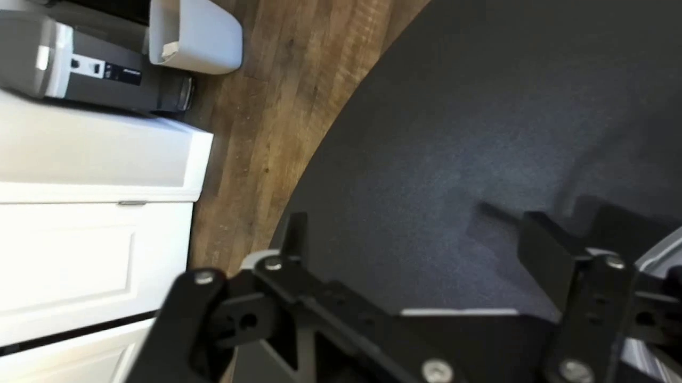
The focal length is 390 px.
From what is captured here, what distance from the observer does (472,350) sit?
0.085 m

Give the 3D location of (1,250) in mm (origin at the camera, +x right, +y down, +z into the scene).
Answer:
(-1017, 175, 1168)

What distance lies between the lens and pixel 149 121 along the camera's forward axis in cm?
162.7

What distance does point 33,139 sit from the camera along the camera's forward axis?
1.227 meters

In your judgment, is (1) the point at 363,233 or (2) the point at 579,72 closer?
(2) the point at 579,72

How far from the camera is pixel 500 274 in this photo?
0.806ft

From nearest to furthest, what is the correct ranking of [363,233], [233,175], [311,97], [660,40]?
[660,40]
[363,233]
[311,97]
[233,175]

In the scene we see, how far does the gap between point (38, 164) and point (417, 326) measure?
1.508m

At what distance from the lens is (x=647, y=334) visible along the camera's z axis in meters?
0.116

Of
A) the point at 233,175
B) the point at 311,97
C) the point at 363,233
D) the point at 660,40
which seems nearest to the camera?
the point at 660,40

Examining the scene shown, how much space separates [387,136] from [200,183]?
1.533 meters

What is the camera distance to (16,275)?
1205 mm

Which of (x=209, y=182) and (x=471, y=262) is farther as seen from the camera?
(x=209, y=182)

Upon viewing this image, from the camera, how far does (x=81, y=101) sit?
1.486m

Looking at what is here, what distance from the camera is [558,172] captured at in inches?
9.01

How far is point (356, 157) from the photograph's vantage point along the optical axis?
1.026 feet

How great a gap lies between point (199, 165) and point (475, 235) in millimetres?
1586

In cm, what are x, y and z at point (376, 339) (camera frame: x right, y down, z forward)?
(0.7, 3.0, 7.9)

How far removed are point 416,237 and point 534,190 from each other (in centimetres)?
8.4

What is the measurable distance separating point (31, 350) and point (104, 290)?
0.262 metres

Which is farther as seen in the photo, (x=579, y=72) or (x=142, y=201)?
(x=142, y=201)

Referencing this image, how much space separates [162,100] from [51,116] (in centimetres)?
50.0

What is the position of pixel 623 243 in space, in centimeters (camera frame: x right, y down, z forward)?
(15.0, 2.8, 21.0)
